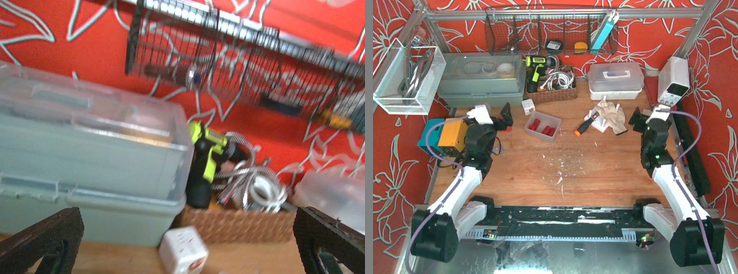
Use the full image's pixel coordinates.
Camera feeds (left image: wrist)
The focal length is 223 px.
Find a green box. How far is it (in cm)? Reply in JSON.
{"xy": [86, 172], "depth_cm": 30.0}
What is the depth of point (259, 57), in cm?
48.9
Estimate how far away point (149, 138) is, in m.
0.300
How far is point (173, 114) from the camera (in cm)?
40.5
